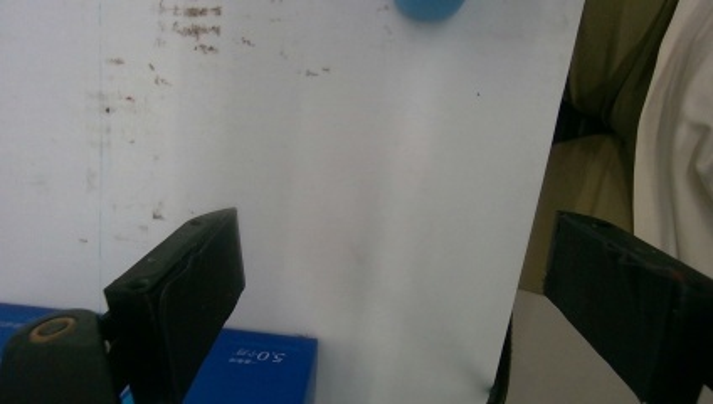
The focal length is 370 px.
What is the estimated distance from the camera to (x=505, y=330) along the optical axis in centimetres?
26.6

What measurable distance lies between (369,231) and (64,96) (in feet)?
0.726

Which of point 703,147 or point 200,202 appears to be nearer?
point 200,202

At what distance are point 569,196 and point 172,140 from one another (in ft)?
1.149

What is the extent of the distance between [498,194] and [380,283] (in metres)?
0.102

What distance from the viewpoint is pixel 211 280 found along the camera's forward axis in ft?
0.250

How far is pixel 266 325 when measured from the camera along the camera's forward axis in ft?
0.875

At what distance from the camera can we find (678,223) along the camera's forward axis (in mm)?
301

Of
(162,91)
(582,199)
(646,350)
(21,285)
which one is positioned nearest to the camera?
(646,350)

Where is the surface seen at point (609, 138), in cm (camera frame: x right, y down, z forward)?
(25.8, -6.4, 36.5)

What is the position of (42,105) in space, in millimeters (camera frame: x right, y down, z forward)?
(-207, -64, 240)

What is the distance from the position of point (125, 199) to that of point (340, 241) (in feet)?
0.498

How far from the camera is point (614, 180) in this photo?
0.338 metres

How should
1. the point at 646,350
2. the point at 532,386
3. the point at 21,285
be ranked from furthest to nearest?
the point at 532,386 → the point at 21,285 → the point at 646,350

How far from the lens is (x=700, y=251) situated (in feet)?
0.970

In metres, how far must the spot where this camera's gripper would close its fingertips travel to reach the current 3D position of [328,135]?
0.141

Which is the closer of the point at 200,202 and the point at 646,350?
the point at 646,350

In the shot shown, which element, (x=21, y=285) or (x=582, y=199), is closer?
(x=21, y=285)

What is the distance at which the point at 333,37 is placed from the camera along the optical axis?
0.752 feet

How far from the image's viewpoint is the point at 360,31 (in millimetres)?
228

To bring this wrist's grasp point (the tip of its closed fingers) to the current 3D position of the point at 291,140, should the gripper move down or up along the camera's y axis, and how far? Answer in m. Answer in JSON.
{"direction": "up", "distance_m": 0.047}

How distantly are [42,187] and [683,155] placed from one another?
1.571ft

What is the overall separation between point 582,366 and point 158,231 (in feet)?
1.466

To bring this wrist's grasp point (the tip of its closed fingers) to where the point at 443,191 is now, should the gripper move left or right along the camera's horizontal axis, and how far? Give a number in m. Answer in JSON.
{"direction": "right", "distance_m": 0.049}

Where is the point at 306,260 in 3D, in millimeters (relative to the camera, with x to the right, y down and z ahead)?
(-34, 41, 257)

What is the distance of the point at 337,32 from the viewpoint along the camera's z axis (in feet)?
0.750

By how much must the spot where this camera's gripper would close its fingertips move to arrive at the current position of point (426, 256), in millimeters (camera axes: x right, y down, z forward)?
(39, 31, 143)
